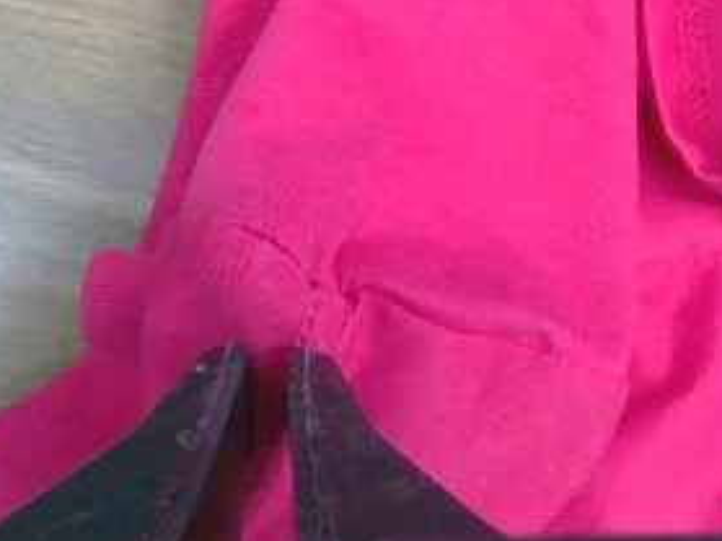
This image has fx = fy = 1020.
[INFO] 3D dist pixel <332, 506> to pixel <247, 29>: 119 millimetres.
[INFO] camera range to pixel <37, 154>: 192 millimetres.
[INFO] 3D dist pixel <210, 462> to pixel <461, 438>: 70 millimetres.
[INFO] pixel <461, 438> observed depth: 165 millimetres.
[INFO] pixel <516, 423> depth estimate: 168 millimetres.
